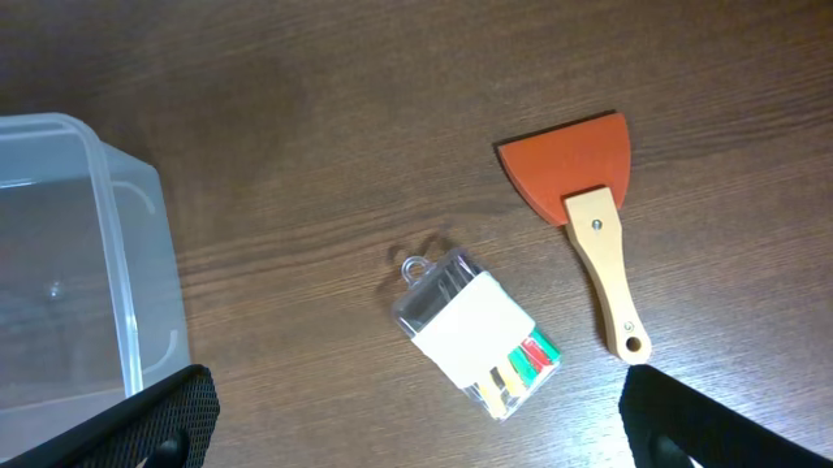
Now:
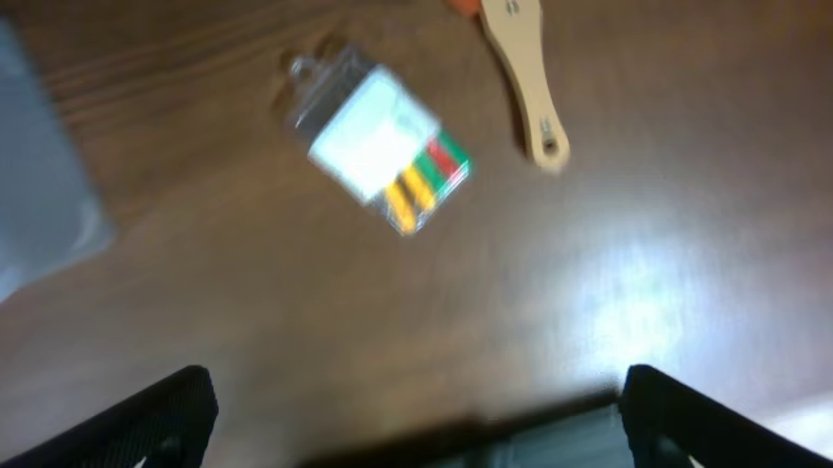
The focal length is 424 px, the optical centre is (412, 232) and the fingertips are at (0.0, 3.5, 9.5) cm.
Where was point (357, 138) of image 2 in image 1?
[459, 332]
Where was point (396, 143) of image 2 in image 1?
[494, 340]
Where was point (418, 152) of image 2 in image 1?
[514, 348]
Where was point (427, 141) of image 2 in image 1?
[522, 337]
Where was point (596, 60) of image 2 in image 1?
[668, 266]
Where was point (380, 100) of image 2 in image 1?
[483, 300]
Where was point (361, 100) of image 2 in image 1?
[465, 299]
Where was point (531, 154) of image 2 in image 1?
[615, 349]
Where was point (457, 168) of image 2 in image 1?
[549, 362]
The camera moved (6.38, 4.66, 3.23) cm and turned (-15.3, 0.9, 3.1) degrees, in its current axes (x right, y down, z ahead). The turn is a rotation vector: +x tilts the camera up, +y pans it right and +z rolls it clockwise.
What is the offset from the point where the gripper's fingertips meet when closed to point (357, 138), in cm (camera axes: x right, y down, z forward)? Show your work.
In image 1: (459, 332)
Lens distortion: small
Without the rotation = (459, 332) rotated by (15.3, -0.9, -3.1) degrees = (453, 215)
Disparity in x = 453 - 357 = 96 px
Pixels from centre = 453 - 412 = 41 px
Depth = (focal length × move right - pixels from centre × move ahead) / disparity = (424 × 6.38 - 41 × 3.23) / 96 = (2705.12 - 132.43) / 96 = 2572.69 / 96 = 26.8 cm
Right of the camera = (x - centre x) × depth / focal length = (357 - 412) × 26.8 / 424 = -3.5 cm
Down from the camera = (y - centre y) × depth / focal length = (138 - 232) × 26.8 / 424 = -5.9 cm
Offset = (right, down, depth) - fingertips = (-3.5, -5.9, 26.8) - (0.0, 3.5, 9.5) = (-3.5, -9.4, 17.3) cm
Between the fingers? no
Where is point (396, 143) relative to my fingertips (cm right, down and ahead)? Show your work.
In image 1: (494, 340)
Lens distortion: small
Without the rotation = (494, 340) rotated by (15.3, -0.9, -3.1) degrees = (487, 220)
Disparity in x = 487 - 396 = 91 px
Pixels from centre = 487 - 412 = 75 px
Depth = (focal length × move right - pixels from centre × move ahead) / disparity = (424 × 6.38 - 75 × 3.23) / 91 = (2705.12 - 242.25) / 91 = 2462.87 / 91 = 27.1 cm
Right of the camera = (x - centre x) × depth / focal length = (396 - 412) × 27.1 / 424 = -1.0 cm
Down from the camera = (y - centre y) × depth / focal length = (143 - 232) × 27.1 / 424 = -5.7 cm
Offset = (right, down, depth) - fingertips = (-1.0, -5.7, 27.1) - (0.0, 3.5, 9.5) = (-1.0, -9.2, 17.6) cm
Between the fingers? no
